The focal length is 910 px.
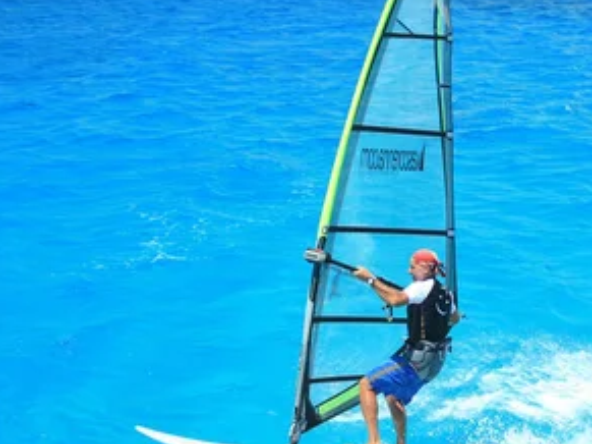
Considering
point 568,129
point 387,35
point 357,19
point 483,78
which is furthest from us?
point 357,19

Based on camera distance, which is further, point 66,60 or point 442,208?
point 66,60

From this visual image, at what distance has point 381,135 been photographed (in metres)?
9.64

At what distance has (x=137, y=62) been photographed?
121ft

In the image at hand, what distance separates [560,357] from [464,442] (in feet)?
9.29

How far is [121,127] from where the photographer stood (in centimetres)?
2740

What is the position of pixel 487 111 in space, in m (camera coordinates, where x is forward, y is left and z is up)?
(27.67, -5.92, 3.45)

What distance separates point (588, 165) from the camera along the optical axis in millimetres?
21948

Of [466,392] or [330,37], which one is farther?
[330,37]

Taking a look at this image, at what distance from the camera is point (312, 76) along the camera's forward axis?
33320 mm

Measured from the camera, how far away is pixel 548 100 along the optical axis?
93.8 ft

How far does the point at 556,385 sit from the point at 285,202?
9.48m

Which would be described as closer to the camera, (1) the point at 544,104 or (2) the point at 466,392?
(2) the point at 466,392

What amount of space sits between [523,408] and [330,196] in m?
4.45

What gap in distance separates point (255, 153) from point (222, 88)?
28.0 feet

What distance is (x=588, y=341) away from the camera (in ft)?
44.6

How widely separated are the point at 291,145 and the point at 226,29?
21.6m

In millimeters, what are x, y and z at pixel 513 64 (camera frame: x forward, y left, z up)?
(34336, -8405, 6124)

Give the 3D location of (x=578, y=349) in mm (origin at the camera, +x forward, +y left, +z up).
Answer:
(13371, -4271, -1937)

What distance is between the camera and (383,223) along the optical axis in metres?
9.87

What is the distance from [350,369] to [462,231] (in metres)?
8.76

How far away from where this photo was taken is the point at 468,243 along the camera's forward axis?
17.8m

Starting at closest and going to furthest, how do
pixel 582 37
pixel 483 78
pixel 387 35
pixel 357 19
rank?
pixel 387 35 → pixel 483 78 → pixel 582 37 → pixel 357 19
